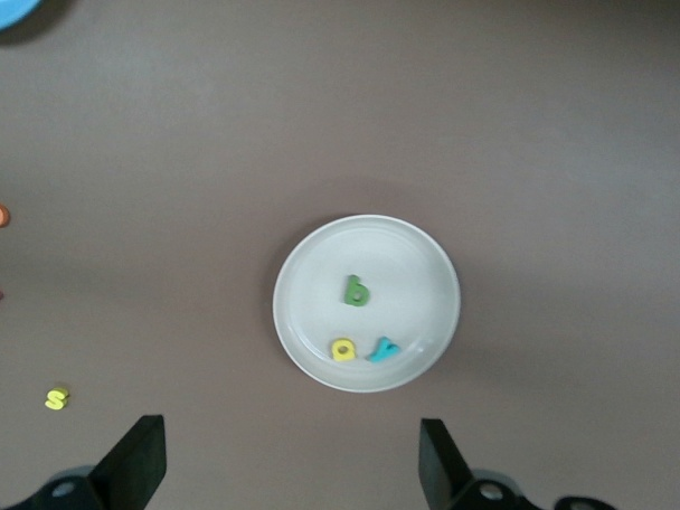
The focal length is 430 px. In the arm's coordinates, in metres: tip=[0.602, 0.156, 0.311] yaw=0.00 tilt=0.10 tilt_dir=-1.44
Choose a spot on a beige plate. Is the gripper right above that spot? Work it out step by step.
Beige plate: pixel (423, 262)
Where the gripper would land: (308, 265)
Gap right in the picture ≈ 0.124 m
Gap up in the picture ≈ 0.001 m
Picture right, in the arm's axes = (cos(yaw), sin(yaw)) = (cos(0.00), sin(0.00)) = (1.000, 0.000)
Picture up, in the arm's axes = (-sin(yaw), cos(yaw)) = (0.000, 1.000)
Move = gap right · picture right + gap up · picture up = 0.124 · (1.000, 0.000) + 0.001 · (0.000, 1.000) = (0.124, 0.001) m
Goal = tip + move = (0.602, 0.156) + (0.124, 0.001) = (0.726, 0.157) m
Distance to move = √(0.124² + 0.001²) = 0.124 m
Lined up (within 0.02 m)? 0.124 ≥ 0.02, so no
